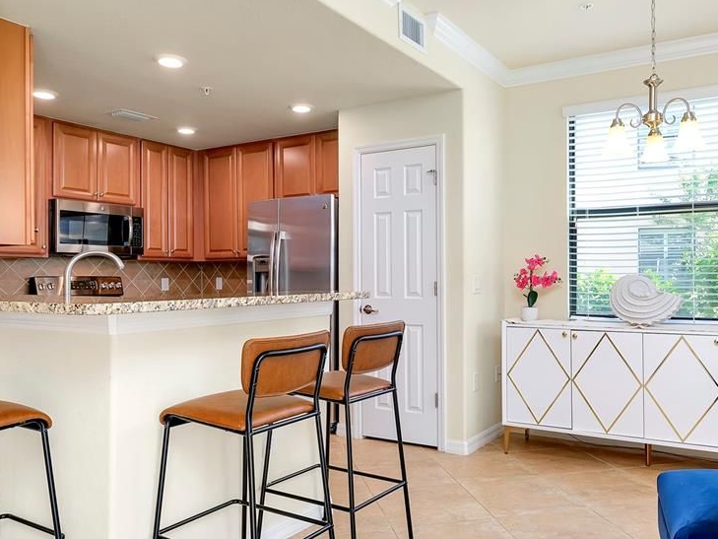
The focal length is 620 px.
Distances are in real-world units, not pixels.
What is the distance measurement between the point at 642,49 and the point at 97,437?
3724 mm

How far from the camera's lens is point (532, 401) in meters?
3.79

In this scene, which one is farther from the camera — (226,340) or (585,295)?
(585,295)

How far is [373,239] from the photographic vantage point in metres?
4.32

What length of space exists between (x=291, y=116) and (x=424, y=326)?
1835 millimetres

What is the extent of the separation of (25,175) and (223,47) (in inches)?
44.2

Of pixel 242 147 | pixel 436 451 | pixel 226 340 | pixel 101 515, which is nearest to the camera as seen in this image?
pixel 101 515

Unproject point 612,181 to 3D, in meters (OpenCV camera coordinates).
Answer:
(1.69, -0.59, 4.02)

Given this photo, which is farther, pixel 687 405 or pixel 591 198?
pixel 591 198

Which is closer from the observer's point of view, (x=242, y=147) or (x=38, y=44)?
(x=38, y=44)

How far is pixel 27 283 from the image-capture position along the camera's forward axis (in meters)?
5.01

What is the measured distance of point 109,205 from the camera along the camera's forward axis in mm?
5059

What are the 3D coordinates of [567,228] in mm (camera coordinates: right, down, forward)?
(1435, -284, 4154)

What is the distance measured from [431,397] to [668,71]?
2.58m

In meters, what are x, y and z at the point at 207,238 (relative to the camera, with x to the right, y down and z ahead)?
(-1.36, -0.27, 5.74)

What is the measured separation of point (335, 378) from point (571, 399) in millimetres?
1772

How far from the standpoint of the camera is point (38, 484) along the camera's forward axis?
7.46ft

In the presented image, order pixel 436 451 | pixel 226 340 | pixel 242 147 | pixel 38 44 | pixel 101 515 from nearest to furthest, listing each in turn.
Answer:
pixel 101 515
pixel 226 340
pixel 38 44
pixel 436 451
pixel 242 147

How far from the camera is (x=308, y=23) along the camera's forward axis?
291 cm

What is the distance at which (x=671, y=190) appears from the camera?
3803mm

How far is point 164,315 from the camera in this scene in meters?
2.24

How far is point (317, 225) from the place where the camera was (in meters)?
4.57

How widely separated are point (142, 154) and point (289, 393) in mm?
3827
